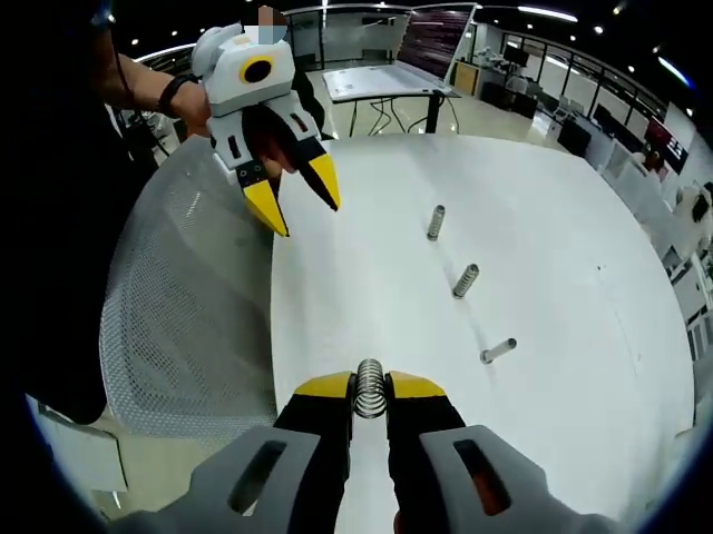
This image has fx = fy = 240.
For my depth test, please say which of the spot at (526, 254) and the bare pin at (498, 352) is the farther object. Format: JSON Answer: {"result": "spot at (526, 254)"}
